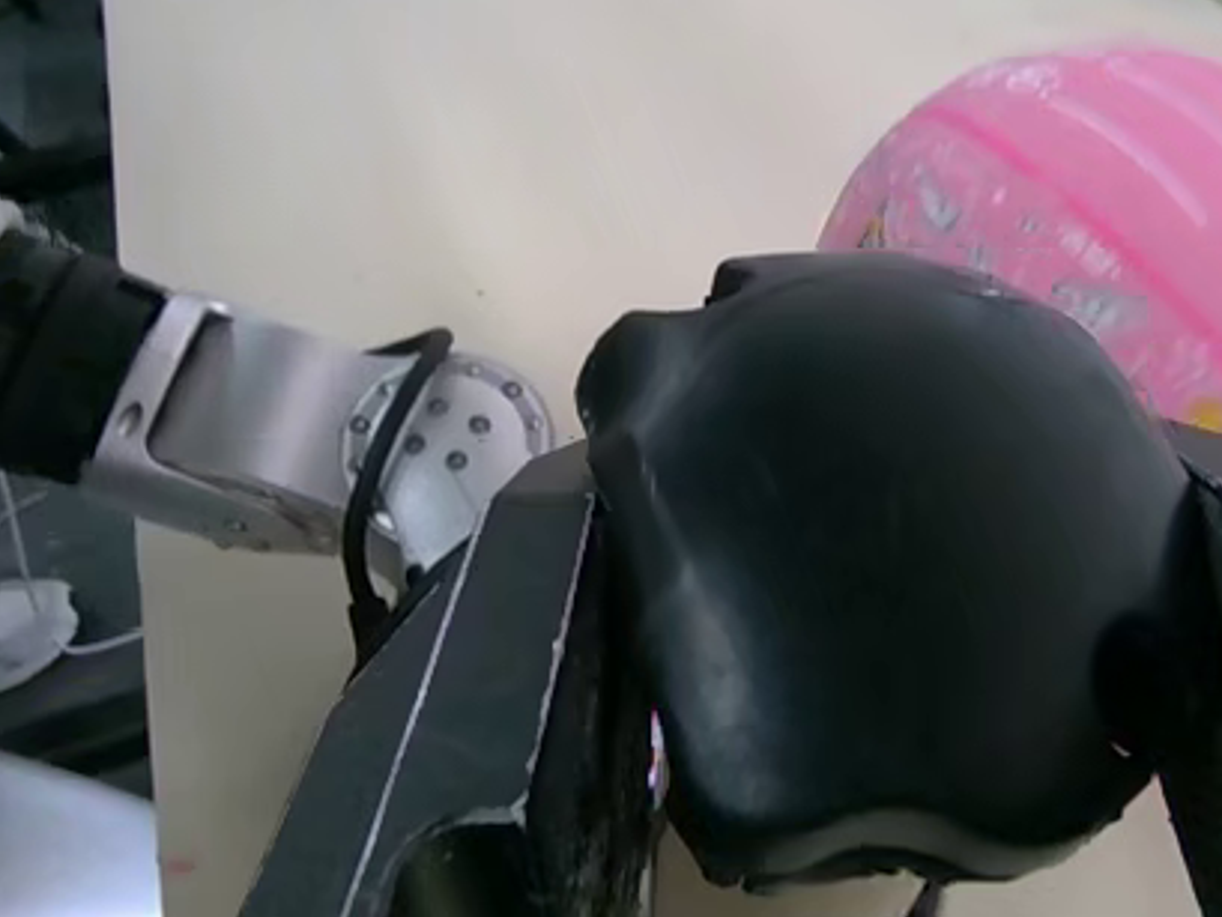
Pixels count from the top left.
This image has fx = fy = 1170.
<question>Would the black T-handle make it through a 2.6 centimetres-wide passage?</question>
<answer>no</answer>
